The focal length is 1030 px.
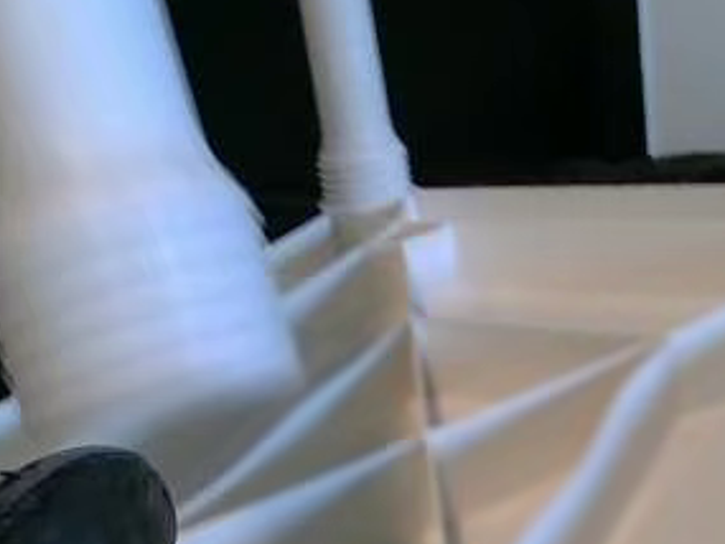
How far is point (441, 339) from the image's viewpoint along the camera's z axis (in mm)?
422

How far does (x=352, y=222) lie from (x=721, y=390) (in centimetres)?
28.5

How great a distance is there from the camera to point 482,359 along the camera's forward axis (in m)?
0.394

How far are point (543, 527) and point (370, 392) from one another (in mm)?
126

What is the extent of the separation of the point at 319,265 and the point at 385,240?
38 mm

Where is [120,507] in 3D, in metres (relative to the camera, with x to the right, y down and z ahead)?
(-0.021, 0.021, 0.090)

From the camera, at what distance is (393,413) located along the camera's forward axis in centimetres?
36.3

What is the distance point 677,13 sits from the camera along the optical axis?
2.330ft

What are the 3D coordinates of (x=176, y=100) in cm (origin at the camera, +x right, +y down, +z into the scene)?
(-3.1, -2.9, 17.8)

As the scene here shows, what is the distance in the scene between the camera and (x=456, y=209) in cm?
53.9

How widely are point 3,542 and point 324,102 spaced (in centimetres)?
51.7

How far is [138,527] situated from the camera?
0.092 metres

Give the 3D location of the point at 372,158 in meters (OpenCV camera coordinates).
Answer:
(0.006, -0.061, 0.576)

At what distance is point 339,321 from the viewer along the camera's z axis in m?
0.478

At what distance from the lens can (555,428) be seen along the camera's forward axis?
316mm

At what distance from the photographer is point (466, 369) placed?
38.9 centimetres

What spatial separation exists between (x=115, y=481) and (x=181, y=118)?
0.319ft
